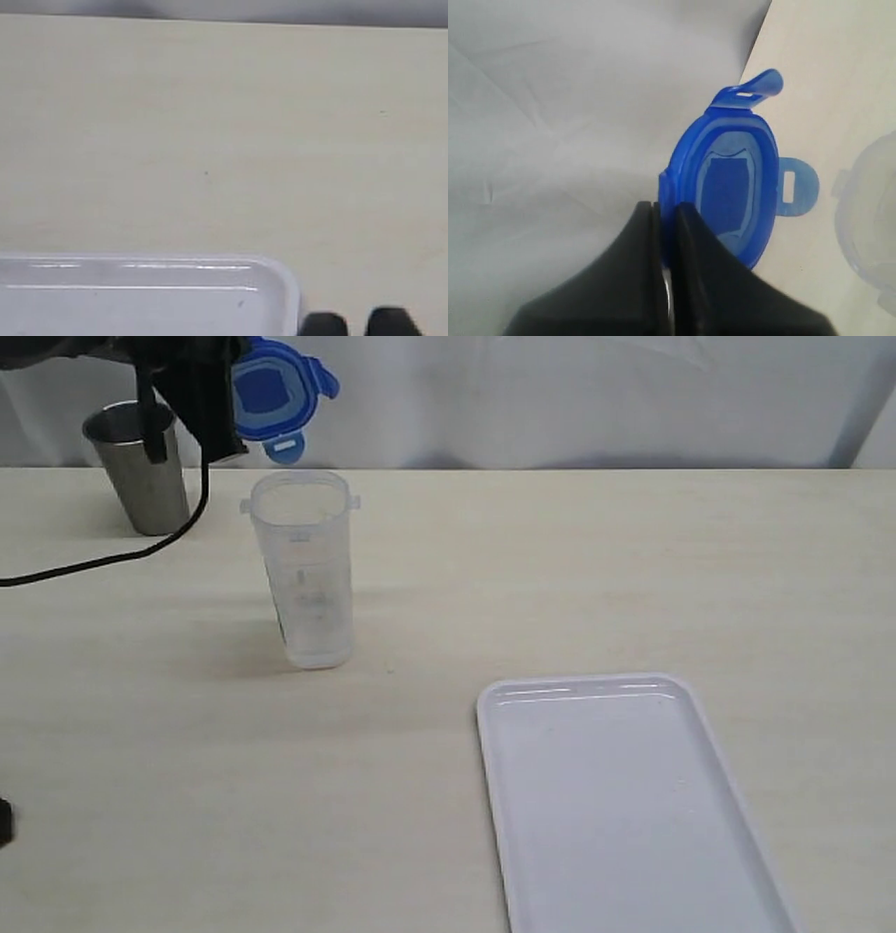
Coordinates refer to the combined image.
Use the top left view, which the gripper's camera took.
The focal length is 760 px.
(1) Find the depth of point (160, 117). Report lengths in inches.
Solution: 22.7 inches
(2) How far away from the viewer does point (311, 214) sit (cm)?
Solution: 46.1 centimeters
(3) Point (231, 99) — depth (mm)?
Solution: 594 millimeters
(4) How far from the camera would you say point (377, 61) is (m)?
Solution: 0.639 meters
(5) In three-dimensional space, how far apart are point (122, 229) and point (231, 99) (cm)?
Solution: 17.1 centimeters
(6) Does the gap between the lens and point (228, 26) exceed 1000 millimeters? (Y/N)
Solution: N
